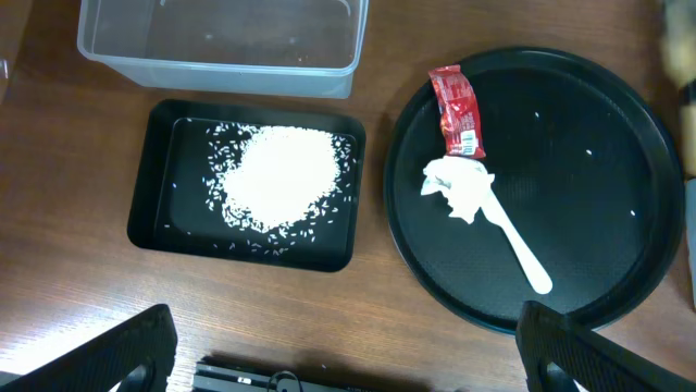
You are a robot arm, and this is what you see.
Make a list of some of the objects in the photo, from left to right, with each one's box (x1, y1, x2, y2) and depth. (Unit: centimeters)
clear plastic container: [77, 0, 369, 98], 48.4 cm
black rectangular tray: [127, 100, 365, 272], 45.5 cm
white rice pile: [202, 123, 352, 256], 45.6 cm
black round tray: [384, 48, 684, 333], 44.7 cm
crumpled white tissue: [421, 156, 495, 224], 41.9 cm
red snack wrapper: [428, 65, 485, 159], 43.2 cm
white plastic spoon: [482, 191, 552, 294], 42.6 cm

